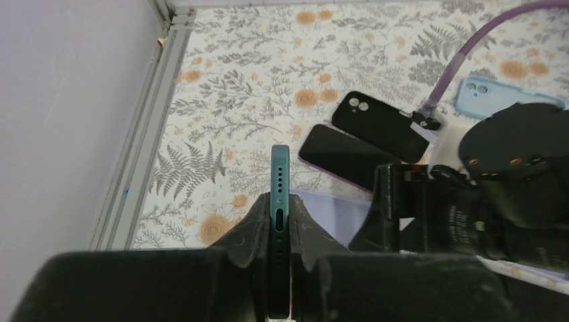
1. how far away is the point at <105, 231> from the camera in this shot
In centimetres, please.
Roughly 46.0 centimetres from the viewpoint.
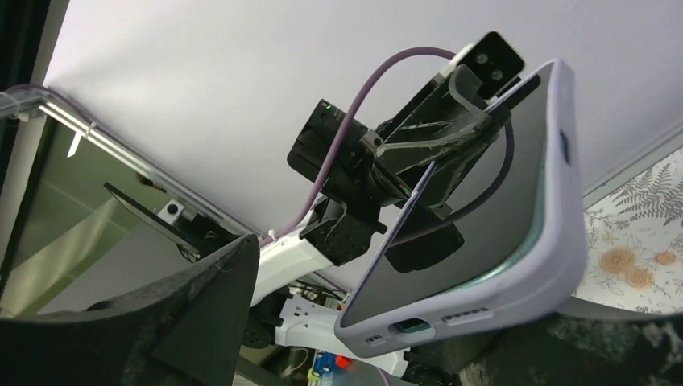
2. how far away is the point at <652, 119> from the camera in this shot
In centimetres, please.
Roughly 59.7 centimetres from the viewpoint.
